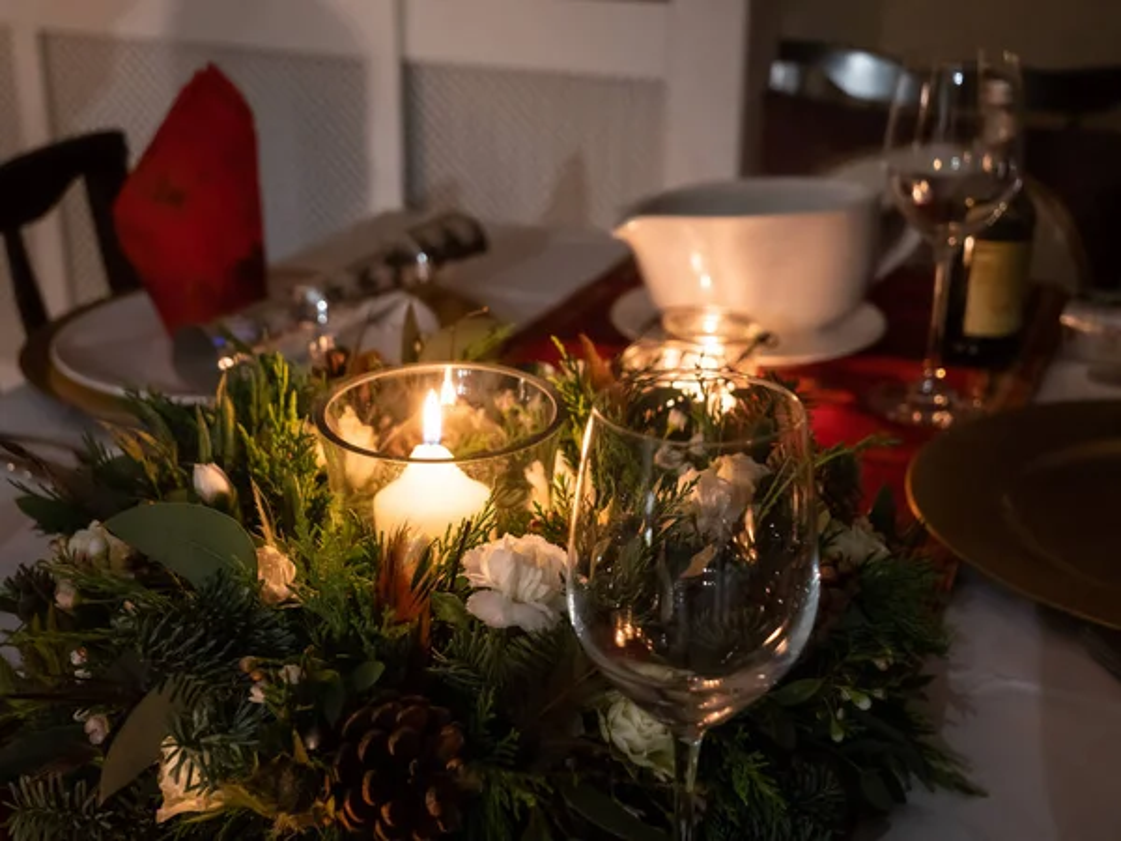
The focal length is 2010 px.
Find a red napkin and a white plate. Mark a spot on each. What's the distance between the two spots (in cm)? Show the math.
Red napkin: pixel (197, 206), depth ≈ 138.9 cm
White plate: pixel (783, 348), depth ≈ 137.9 cm
Offset in the image plane ≈ 41.6 cm
Depth offset = 138.9 - 137.9 = 1.0 cm
Straight-line distance = √(offset in the image plane² + depth offset²) = √(41.6² + 1.0²) = 41.6 cm
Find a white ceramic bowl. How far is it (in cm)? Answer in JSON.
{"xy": [759, 249], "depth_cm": 133.9}
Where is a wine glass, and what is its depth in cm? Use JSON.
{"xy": [951, 191], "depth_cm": 128.9}
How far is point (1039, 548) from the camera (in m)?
1.08
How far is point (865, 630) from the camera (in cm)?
94.9
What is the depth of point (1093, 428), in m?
1.21
